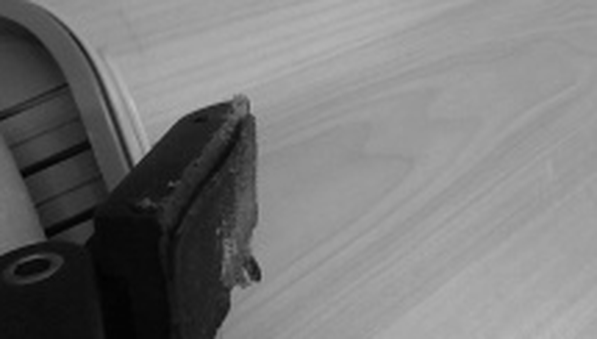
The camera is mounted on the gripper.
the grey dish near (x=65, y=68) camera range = 15.3 centimeters
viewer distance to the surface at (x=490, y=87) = 27.4 centimeters
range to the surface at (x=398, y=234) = 23.7 centimeters
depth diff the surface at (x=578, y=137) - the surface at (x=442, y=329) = 5.2 centimeters
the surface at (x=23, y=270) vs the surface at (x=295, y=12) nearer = The surface at (x=23, y=270)
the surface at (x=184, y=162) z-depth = 8.1 centimeters
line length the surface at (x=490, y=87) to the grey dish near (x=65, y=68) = 19.0 centimeters
